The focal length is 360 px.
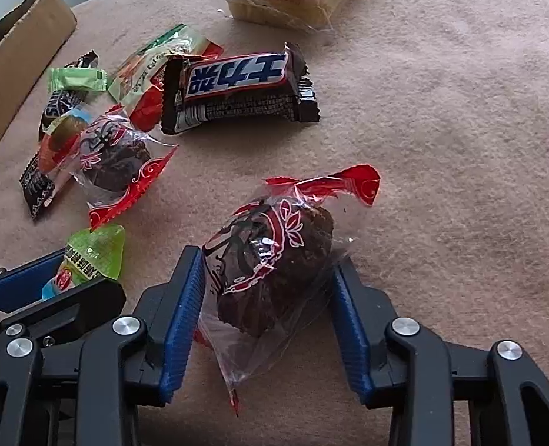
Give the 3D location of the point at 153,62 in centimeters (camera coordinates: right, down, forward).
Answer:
(-7.5, -9.7, 19.9)

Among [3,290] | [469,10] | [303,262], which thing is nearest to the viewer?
[303,262]

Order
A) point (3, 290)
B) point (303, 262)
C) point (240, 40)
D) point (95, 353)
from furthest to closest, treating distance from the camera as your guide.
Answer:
point (240, 40) > point (3, 290) > point (303, 262) > point (95, 353)

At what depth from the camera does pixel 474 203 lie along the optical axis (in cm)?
11.7

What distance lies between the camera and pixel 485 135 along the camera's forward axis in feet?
0.41

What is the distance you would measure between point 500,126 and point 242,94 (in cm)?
11.4

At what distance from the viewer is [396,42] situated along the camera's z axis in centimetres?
16.6

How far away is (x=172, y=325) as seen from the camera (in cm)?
8.2

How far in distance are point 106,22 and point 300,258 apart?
33.7 cm

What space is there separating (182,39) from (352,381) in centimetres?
23.3

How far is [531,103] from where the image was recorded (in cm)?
12.3

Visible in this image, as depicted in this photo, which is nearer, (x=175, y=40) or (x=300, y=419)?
(x=300, y=419)

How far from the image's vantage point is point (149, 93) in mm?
194

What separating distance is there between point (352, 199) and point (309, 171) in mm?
43

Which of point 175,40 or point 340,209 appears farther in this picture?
point 175,40

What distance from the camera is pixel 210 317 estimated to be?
0.11 metres

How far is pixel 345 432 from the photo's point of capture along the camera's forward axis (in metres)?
0.10

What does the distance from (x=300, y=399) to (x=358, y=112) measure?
0.387 ft

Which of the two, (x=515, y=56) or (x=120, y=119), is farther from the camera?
(x=120, y=119)

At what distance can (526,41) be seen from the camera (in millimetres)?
136

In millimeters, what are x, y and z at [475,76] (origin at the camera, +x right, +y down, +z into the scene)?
(94, -64, 139)

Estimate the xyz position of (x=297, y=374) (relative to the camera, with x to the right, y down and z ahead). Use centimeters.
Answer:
(0.8, 5.1, 11.4)
